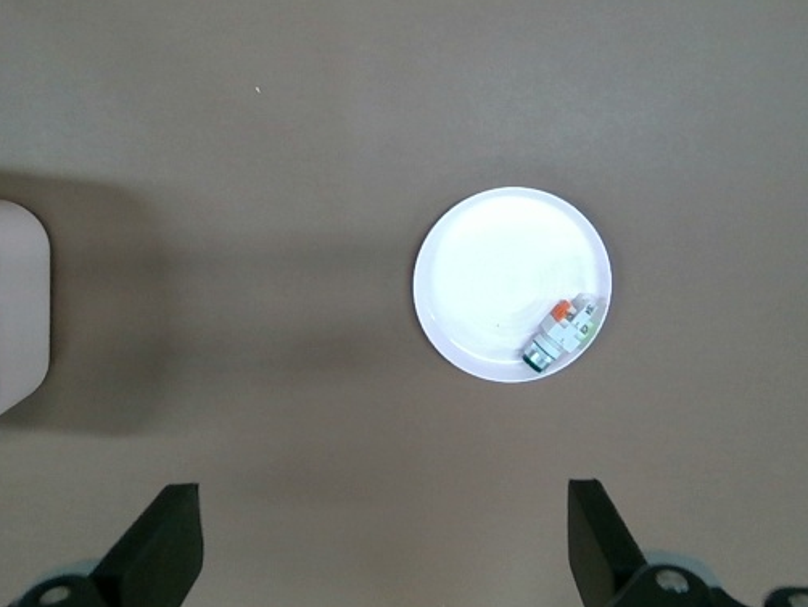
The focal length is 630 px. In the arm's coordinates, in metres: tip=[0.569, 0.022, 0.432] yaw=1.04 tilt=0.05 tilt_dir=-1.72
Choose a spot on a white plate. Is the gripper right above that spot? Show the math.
White plate: at (512, 251)
Where the gripper would land: (429, 269)
Error right in the picture: about 0.078 m
Error up in the picture: about 0.016 m
Picture right, in the arm's axes = (cos(yaw), sin(yaw)) = (cos(1.04), sin(1.04)) = (0.506, 0.862)
Picture up, in the arm's axes = (-sin(yaw), cos(yaw)) = (-0.862, 0.506)
Move = error right * picture right + error up * picture up = 0.078 * (0.506, 0.862) + 0.016 * (-0.862, 0.506) = (0.026, 0.075) m
Goal = tip + move = (0.569, 0.022) + (0.026, 0.075) = (0.595, 0.097) m
Length of the move = sqrt(0.026^2 + 0.075^2) = 0.079 m
Lined up (within 0.02 m)? 0.079 >= 0.02, so no
